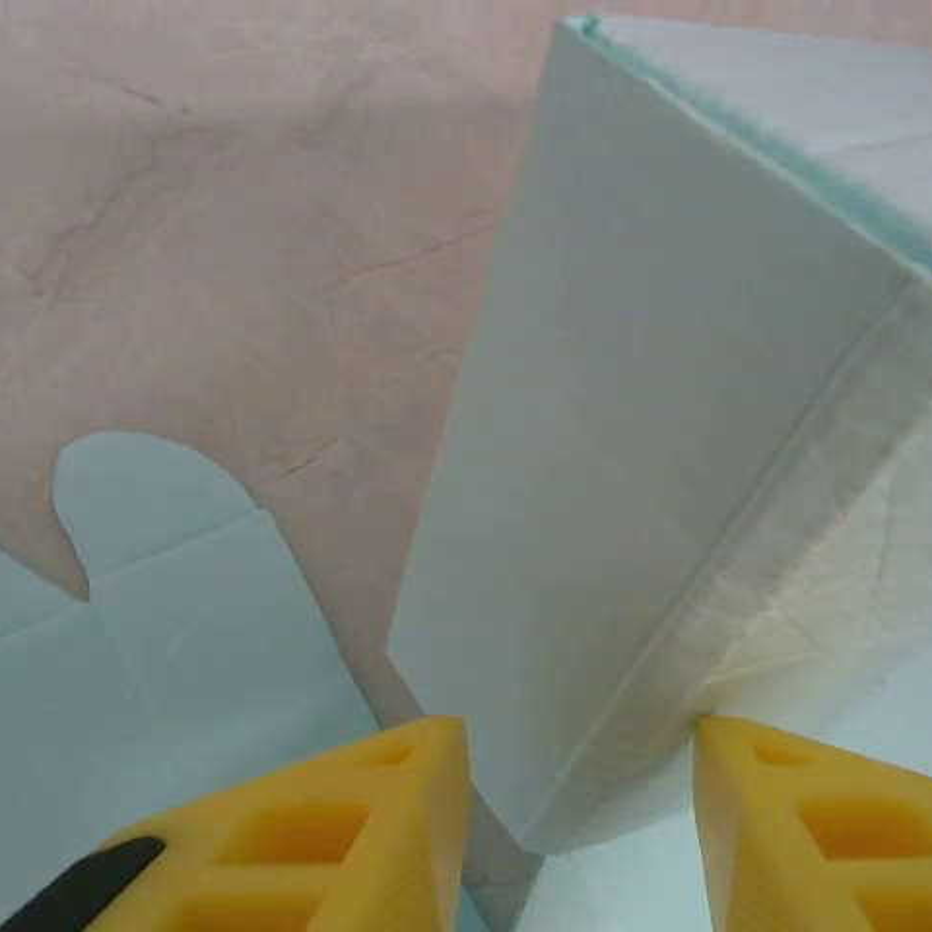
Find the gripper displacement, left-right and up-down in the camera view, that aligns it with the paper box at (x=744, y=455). Right 0.014m, up 0.044m
